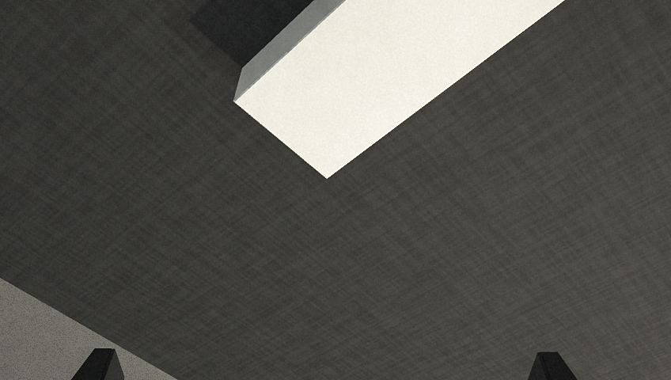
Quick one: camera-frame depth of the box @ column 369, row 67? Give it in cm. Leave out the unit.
34.6
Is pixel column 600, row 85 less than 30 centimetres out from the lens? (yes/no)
no
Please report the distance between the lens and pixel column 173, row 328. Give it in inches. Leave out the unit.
22.4
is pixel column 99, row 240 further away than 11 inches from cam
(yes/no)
yes
